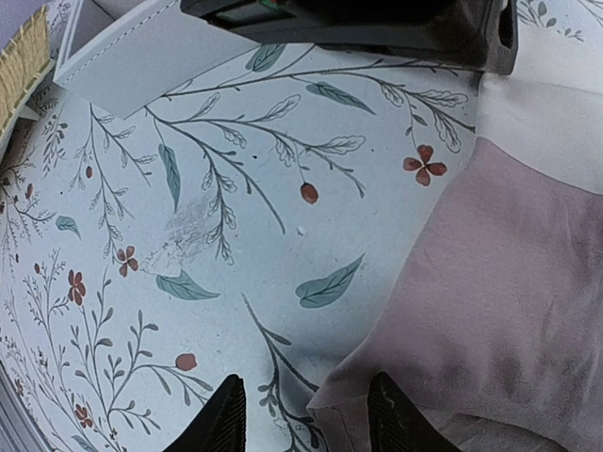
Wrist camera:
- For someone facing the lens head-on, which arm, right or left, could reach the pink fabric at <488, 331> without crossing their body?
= left
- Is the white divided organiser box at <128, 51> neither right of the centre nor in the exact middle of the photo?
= yes
